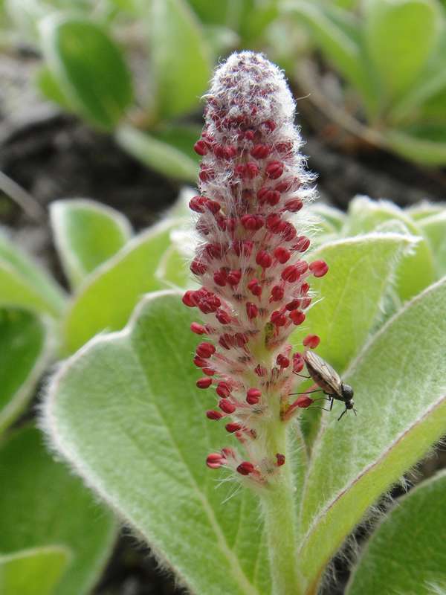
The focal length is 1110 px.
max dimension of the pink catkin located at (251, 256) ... 25 mm
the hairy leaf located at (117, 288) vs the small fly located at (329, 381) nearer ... The small fly
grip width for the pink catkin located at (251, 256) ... 8 mm
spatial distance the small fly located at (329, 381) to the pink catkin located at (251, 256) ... 9 mm
